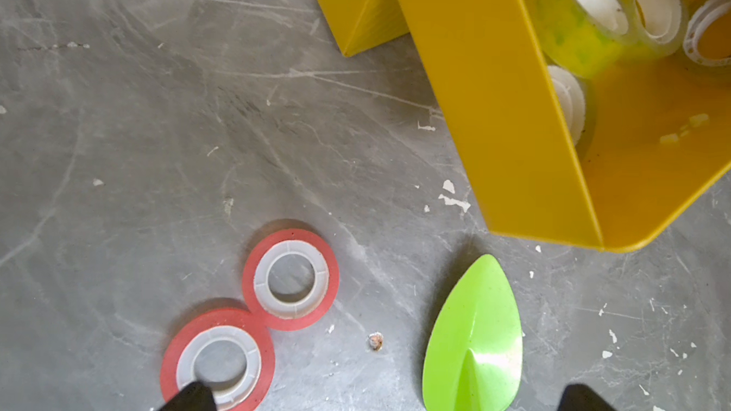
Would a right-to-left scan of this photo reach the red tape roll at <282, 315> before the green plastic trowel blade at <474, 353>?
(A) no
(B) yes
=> (A) no
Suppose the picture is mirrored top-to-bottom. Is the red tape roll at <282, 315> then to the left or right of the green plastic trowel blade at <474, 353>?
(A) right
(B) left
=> (B) left
